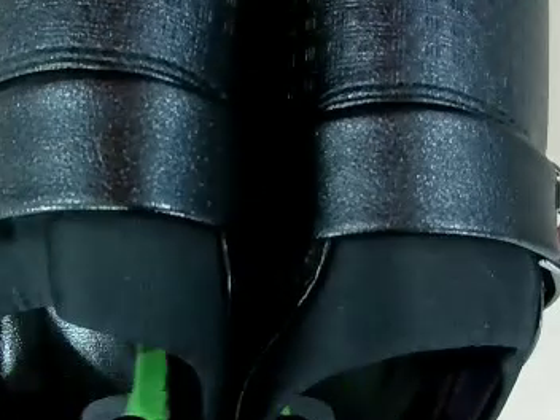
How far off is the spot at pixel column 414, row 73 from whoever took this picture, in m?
0.106m
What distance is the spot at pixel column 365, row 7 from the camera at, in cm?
10.8cm
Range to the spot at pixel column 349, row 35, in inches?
4.3in
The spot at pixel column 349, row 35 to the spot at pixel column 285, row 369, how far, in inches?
2.5in
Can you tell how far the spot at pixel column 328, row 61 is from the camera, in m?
0.110m
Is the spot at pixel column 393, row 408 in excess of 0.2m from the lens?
no
